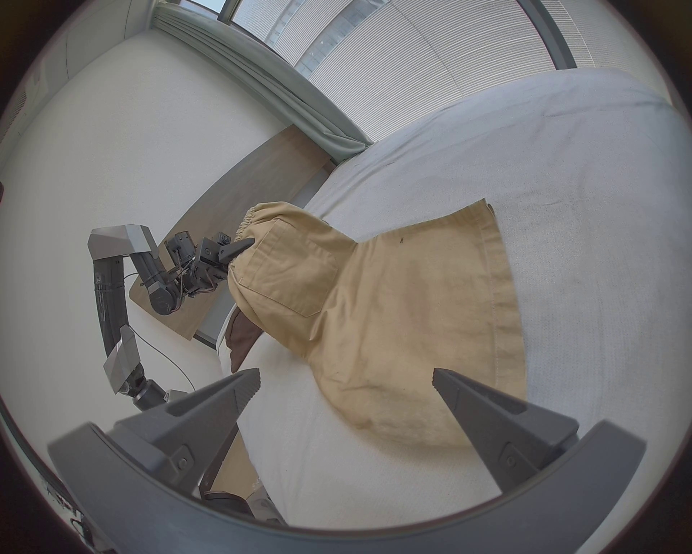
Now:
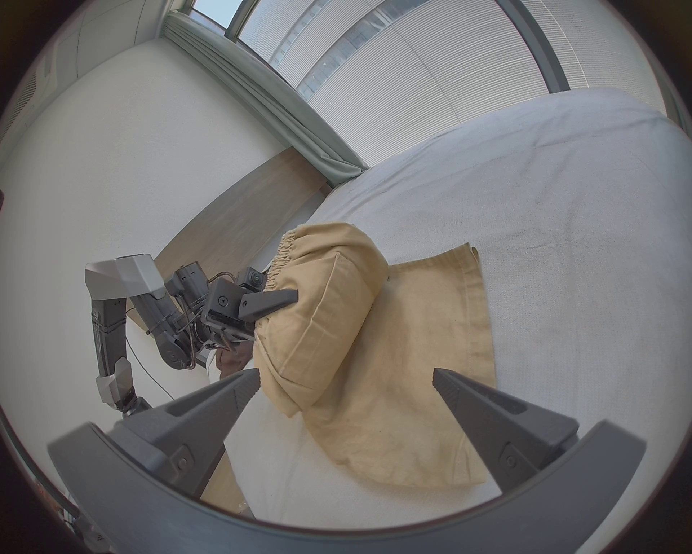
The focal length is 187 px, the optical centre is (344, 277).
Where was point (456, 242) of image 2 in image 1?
[471, 200]
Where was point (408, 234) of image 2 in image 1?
[420, 198]
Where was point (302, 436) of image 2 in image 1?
[318, 403]
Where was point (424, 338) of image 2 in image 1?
[444, 293]
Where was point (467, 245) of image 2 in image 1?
[483, 200]
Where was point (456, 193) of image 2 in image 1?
[467, 159]
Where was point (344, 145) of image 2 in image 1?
[347, 120]
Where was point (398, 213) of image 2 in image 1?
[407, 181]
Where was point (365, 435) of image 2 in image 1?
[387, 395]
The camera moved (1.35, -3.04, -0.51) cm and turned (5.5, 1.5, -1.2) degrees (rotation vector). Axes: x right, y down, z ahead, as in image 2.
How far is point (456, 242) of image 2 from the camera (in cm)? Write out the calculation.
Same point in image 1: (471, 200)
Lens distortion: too large to triangulate
Estimated depth ≈ 24.8 cm
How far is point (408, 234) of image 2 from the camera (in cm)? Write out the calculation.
Same point in image 1: (420, 198)
Lens distortion: too large to triangulate
Estimated depth ≈ 34.6 cm
